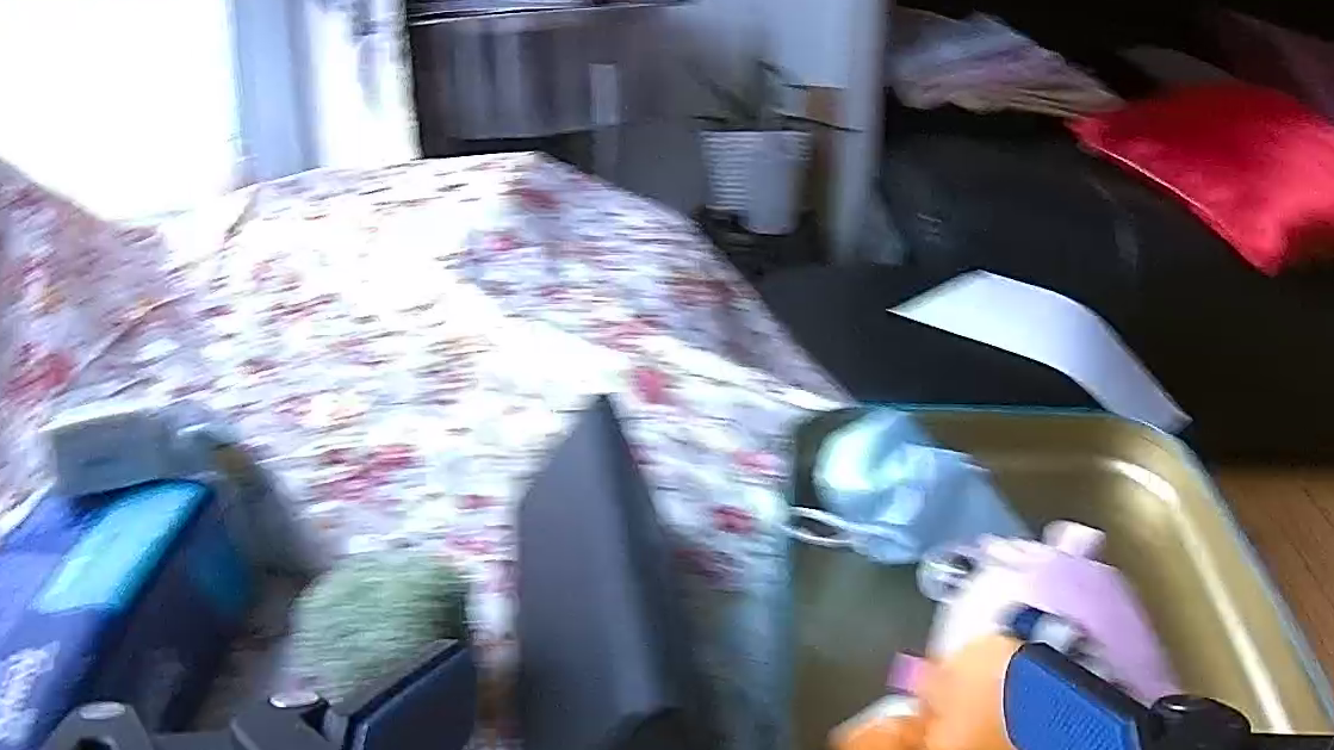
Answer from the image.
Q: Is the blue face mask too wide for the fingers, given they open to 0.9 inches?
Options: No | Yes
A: Yes
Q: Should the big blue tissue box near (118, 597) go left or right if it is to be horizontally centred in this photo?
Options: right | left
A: right
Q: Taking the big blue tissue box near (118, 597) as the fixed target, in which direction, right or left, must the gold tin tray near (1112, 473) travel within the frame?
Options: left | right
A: left
